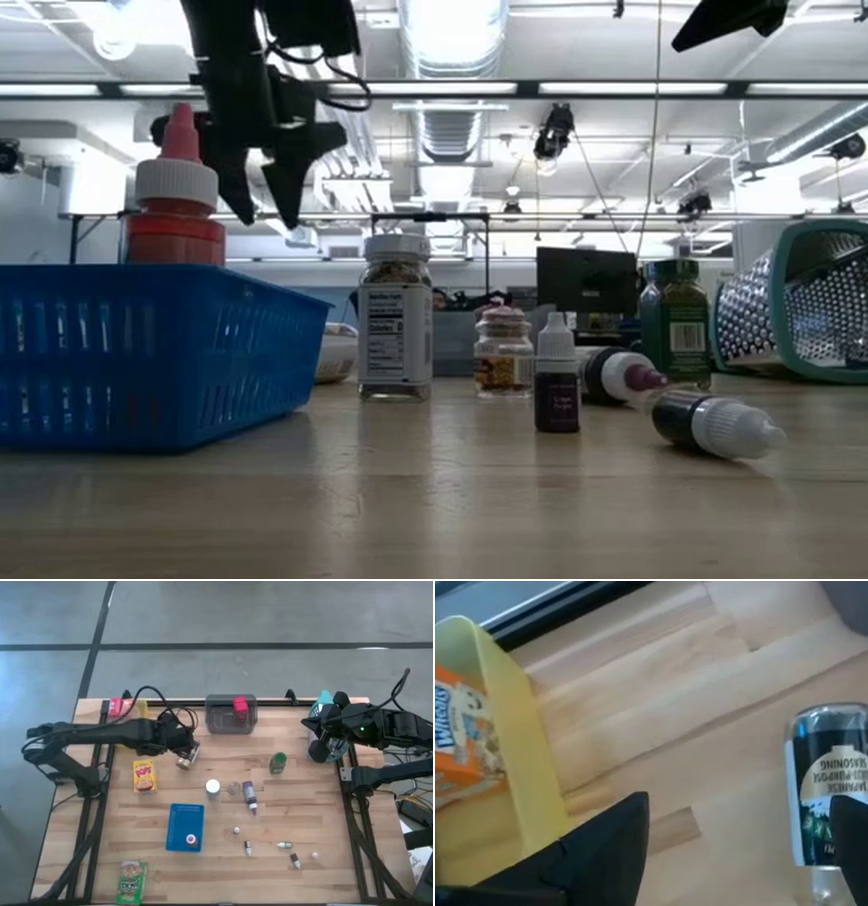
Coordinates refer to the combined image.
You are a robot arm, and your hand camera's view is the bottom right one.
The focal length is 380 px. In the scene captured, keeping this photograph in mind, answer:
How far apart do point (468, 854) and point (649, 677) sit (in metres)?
0.193

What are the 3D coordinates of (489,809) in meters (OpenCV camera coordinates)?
(-0.123, 0.051, 0.313)

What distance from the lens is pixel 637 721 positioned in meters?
0.296

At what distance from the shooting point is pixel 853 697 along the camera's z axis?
0.818 feet

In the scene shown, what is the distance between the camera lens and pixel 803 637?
0.885 ft

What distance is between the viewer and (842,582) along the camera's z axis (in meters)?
0.231

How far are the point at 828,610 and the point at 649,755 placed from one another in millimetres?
173

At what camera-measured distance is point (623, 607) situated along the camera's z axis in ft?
1.062

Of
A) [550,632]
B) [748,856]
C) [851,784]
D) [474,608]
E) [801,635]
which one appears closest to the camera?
[851,784]

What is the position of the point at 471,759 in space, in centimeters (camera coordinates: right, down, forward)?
(-11.5, 1.1, 26.5)

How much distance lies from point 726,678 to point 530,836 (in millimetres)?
169

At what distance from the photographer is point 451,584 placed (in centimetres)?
149.7

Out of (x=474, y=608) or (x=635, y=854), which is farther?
(x=474, y=608)

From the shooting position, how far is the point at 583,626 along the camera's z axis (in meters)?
0.332

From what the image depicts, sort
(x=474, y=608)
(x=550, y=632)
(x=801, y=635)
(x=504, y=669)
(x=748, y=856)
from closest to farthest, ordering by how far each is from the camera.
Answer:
(x=748, y=856) < (x=801, y=635) < (x=504, y=669) < (x=550, y=632) < (x=474, y=608)

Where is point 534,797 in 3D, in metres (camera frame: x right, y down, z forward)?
(-0.074, 0.035, 0.258)

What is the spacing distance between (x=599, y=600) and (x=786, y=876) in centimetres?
25.8

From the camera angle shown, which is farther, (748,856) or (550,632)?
(550,632)

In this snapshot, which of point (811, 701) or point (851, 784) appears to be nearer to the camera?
point (851, 784)

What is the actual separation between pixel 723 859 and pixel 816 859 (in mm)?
76

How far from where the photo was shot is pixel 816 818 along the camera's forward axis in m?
0.192

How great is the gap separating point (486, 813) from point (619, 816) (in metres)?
0.255

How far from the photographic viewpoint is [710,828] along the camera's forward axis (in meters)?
0.260
